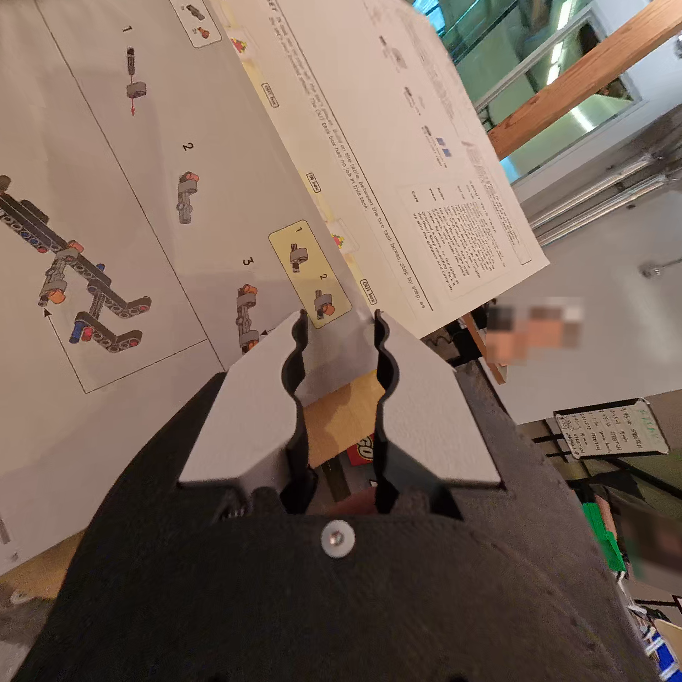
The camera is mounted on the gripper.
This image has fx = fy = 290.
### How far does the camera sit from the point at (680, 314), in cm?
306.7 cm from the camera.

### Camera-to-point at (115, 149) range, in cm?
Estimated at 14.7 cm.

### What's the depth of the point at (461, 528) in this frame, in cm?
About 5.1 cm.

